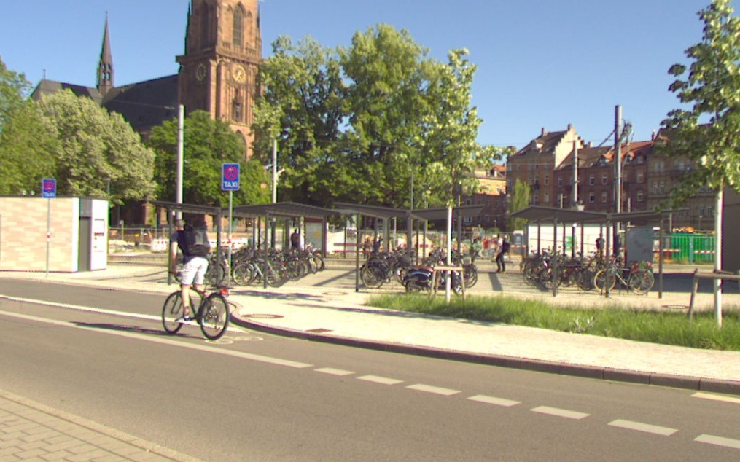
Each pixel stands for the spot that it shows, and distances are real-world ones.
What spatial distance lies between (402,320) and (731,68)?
7038mm

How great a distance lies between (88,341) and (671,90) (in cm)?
1003

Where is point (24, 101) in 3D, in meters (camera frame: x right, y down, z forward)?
(-33.01, -12.08, 70.39)

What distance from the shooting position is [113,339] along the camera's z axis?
10822 millimetres

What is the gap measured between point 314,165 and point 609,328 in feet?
174

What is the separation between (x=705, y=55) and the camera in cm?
1175

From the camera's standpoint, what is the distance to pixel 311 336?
1087cm

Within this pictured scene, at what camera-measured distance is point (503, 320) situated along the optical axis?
44.7 ft

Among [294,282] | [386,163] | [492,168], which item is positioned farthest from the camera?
[386,163]

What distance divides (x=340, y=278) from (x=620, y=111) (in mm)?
13549

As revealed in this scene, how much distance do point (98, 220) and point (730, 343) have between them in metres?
25.3

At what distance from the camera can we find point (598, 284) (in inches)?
923

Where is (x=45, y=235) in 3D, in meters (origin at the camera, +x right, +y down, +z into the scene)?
(-12.20, 0.12, 27.82)

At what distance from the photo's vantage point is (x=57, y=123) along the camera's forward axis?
258 feet

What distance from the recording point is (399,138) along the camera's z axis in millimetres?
67837

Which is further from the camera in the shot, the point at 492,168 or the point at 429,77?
the point at 429,77

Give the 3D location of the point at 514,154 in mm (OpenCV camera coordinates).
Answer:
(3418, -1754, 17046)

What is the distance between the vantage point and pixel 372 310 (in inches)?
651

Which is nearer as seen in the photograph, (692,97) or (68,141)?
(692,97)

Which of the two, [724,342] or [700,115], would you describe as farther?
[700,115]

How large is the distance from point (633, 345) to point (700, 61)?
4.82m

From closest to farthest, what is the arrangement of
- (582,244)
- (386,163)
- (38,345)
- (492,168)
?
1. (38,345)
2. (492,168)
3. (582,244)
4. (386,163)

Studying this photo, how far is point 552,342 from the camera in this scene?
10.6 m
